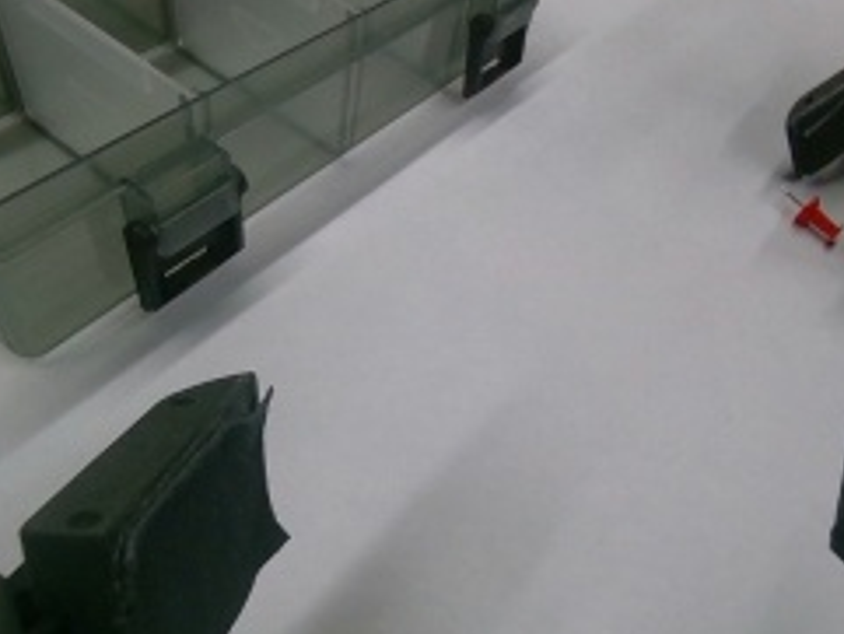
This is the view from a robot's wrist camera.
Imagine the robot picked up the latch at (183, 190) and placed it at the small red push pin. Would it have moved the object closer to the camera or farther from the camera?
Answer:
Farther
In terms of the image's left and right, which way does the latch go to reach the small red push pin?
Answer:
Right
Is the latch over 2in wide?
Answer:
No
